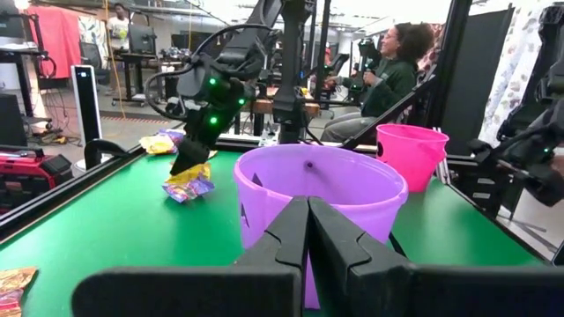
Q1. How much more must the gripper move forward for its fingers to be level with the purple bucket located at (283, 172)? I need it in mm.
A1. Approx. 253 mm.

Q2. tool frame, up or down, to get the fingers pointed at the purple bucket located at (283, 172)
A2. Shift down.

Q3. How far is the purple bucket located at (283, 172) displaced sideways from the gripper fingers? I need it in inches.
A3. Estimate: 0.5 in to the left.

